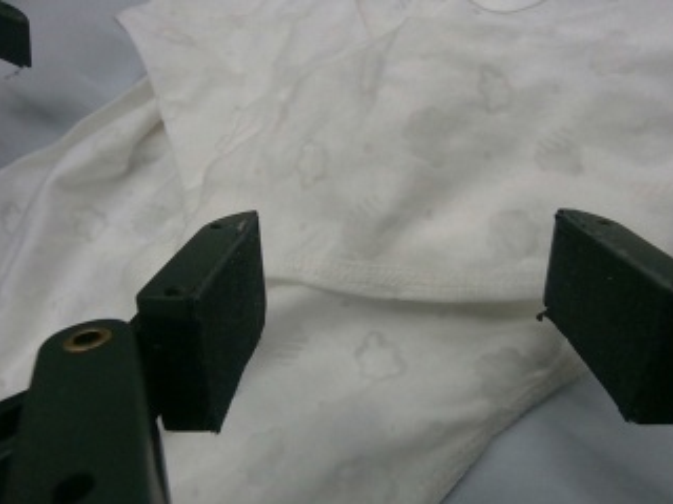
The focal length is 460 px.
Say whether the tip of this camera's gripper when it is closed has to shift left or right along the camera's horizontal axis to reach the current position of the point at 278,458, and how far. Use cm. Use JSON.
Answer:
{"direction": "left", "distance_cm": 3.3}

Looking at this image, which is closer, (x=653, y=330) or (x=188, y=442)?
(x=653, y=330)

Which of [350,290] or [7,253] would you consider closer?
[350,290]

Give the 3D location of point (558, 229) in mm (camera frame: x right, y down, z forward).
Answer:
(46, -5, 91)

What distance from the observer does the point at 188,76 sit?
203 millimetres

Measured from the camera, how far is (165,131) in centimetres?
20.3

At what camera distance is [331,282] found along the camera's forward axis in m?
0.135

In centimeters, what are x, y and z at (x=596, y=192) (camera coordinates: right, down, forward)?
(7.9, -1.8, 13.2)

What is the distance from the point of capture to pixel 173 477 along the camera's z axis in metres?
0.135

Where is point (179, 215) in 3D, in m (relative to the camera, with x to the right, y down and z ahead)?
(-0.060, -0.014, 0.182)

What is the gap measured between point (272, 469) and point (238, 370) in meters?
0.052

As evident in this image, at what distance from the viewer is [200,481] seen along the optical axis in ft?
0.428

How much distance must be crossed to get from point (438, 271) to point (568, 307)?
0.158ft

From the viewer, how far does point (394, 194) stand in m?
0.141

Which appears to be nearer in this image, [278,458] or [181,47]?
[278,458]

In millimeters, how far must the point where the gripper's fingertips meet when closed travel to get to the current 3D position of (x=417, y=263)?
25

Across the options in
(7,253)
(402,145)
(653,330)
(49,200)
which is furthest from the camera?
(7,253)

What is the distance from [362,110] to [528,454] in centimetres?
11.4

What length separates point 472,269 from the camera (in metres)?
0.130

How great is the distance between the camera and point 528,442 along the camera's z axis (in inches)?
4.31

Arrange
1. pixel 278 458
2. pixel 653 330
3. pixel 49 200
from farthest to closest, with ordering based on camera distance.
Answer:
pixel 49 200
pixel 278 458
pixel 653 330

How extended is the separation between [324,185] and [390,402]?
0.071m

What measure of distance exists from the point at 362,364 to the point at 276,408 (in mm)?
28

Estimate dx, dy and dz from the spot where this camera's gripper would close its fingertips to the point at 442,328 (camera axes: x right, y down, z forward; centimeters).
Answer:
(1.2, 1.5, 1.7)

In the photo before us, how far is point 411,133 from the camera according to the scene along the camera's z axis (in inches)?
5.69

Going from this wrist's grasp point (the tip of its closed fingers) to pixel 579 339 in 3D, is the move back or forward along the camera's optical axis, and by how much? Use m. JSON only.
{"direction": "back", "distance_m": 0.027}
